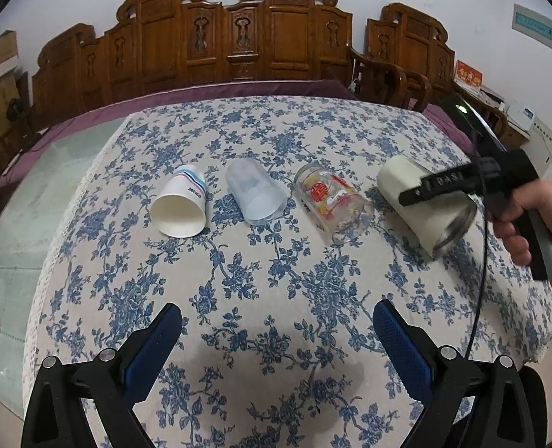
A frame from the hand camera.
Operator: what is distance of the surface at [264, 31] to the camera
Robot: 0.962 metres
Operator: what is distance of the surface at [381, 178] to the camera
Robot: 0.309 metres
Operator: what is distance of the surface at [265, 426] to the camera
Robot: 0.158 metres
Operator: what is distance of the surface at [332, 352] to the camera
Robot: 0.209 metres
